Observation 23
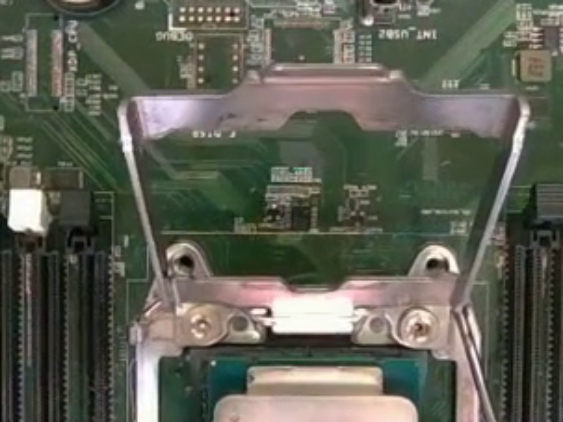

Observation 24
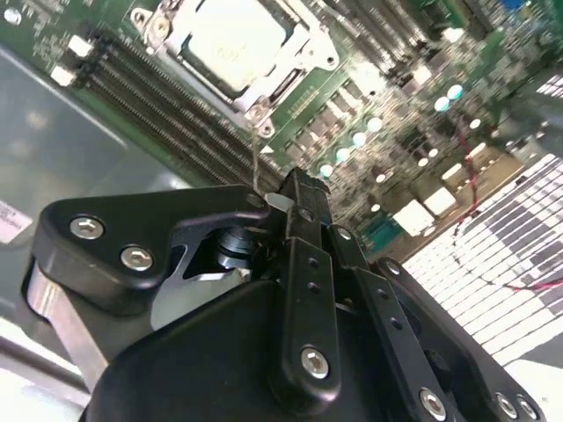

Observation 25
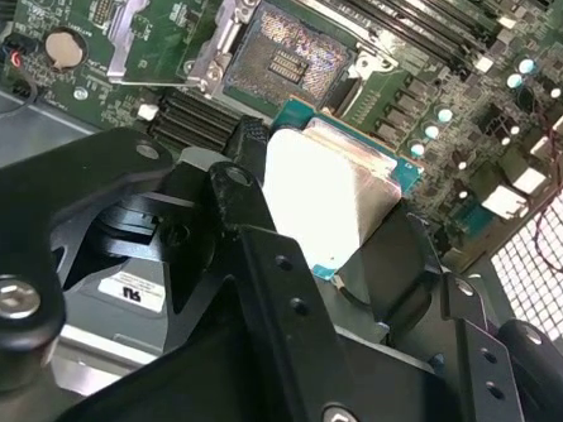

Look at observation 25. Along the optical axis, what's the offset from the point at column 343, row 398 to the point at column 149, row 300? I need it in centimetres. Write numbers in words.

Seventeen centimetres.

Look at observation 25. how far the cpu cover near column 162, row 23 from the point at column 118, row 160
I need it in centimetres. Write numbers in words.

Twenty centimetres.

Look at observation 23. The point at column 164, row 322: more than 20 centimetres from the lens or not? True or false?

False.

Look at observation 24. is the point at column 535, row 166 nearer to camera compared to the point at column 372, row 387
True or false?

False.

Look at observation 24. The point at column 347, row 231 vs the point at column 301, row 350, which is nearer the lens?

The point at column 301, row 350.

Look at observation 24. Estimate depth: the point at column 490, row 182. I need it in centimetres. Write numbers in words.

Twenty-one centimetres.

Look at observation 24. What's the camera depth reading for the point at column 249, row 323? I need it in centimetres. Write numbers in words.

Seven centimetres.

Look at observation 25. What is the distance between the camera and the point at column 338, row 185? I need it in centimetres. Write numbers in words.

Fourteen centimetres.

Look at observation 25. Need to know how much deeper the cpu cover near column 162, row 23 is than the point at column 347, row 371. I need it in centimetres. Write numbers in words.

Twenty centimetres.

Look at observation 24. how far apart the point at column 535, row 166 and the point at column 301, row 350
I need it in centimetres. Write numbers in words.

Twenty centimetres.

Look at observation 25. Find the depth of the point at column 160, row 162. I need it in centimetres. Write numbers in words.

Ten centimetres.

